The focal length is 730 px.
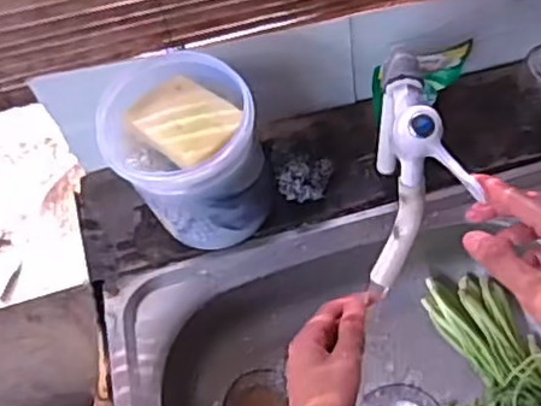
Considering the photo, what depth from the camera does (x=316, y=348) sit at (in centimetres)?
60.2

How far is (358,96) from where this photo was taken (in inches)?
32.33

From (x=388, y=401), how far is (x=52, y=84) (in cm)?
48.5

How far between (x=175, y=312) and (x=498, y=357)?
349 millimetres

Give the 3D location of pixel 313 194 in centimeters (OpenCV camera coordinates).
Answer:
(4.8, -0.9, 77.0)

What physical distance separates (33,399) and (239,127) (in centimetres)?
84.4

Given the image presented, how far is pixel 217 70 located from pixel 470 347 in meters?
0.411

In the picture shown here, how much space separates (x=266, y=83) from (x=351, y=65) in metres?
0.094

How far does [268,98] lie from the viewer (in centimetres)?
78.1

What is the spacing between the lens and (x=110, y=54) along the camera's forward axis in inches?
35.10

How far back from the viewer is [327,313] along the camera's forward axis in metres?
0.629

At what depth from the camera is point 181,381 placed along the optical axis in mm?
819

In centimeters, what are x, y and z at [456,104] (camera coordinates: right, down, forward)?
(21.3, -11.3, 81.3)

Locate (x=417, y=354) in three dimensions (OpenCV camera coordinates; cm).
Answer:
(17.0, 17.4, 82.7)

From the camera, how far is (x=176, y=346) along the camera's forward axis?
833mm

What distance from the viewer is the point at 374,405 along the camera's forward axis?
82.1 centimetres

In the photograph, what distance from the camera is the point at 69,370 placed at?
130.0 centimetres

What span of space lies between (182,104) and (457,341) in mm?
398
